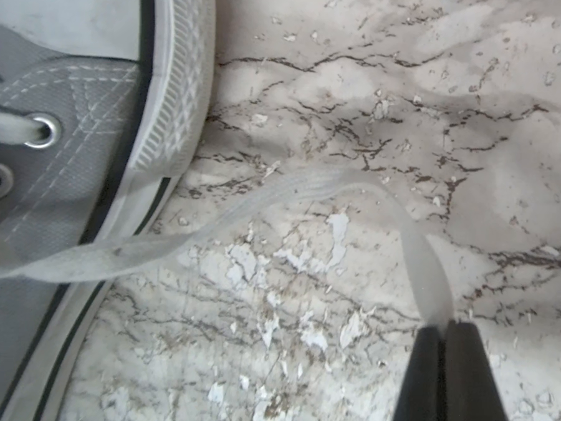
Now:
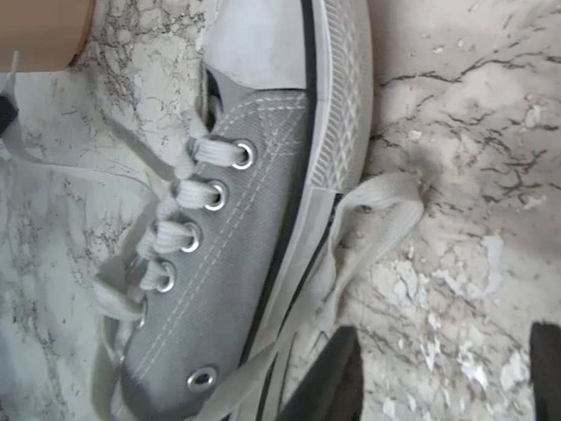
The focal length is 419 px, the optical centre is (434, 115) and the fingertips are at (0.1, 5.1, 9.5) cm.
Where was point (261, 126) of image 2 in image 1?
[72, 99]
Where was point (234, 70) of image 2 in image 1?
[29, 25]
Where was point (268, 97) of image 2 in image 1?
[87, 66]
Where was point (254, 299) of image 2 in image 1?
[43, 303]
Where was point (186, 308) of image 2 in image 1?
out of view
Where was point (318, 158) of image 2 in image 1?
[147, 138]
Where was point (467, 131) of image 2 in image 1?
[318, 119]
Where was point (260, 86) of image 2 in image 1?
[74, 51]
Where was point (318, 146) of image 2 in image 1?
[149, 126]
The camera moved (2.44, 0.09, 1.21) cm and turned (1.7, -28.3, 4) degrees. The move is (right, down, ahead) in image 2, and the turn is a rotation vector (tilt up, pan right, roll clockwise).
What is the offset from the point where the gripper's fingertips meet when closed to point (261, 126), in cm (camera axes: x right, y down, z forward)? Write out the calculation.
Same point in image 1: (72, 99)
Lens distortion: small
Corrected for the turn = (72, 99) rotated by (-1.7, 28.3, -4) degrees = (341, 127)
Disparity in x = 341 - 261 = 80 px
Pixels from centre = 341 - 434 = -93 px
Depth = (focal length · move right - pixels from centre · move ahead) / disparity = (419 · 2.44 - (-93) · 1.21) / 80 = (1022.36 - (-112.53)) / 80 = 1134.89 / 80 = 14.2 cm
Right of the camera = (x - centre x) · depth / focal length = (261 - 434) · 14.2 / 419 = -5.9 cm
Down from the camera = (y - centre y) · depth / focal length = (126 - 115) · 14.2 / 419 = 0.4 cm
Offset = (right, down, depth) - fingertips = (-5.9, 0.4, 14.2) - (0.1, 5.1, 9.5) = (-6.0, -4.7, 4.7) cm
Is that point where the fingertips would close? no
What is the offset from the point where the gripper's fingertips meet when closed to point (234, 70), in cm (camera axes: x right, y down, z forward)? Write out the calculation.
Same point in image 1: (29, 25)
Lens distortion: small
Corrected for the turn = (29, 25) rotated by (-1.7, 28.3, -4) degrees = (314, 74)
Disparity in x = 314 - 234 = 80 px
Pixels from centre = 314 - 434 = -120 px
Depth = (focal length · move right - pixels from centre · move ahead) / disparity = (419 · 2.44 - (-120) · 1.21) / 80 = (1022.36 - (-145.2)) / 80 = 1167.56 / 80 = 14.6 cm
Right of the camera = (x - centre x) · depth / focal length = (234 - 434) · 14.6 / 419 = -7.0 cm
Down from the camera = (y - centre y) · depth / focal length = (70 - 115) · 14.6 / 419 = -1.6 cm
Offset = (right, down, depth) - fingertips = (-7.0, -1.6, 14.6) - (0.1, 5.1, 9.5) = (-7.1, -6.7, 5.1) cm
Is that point where the fingertips would close? no
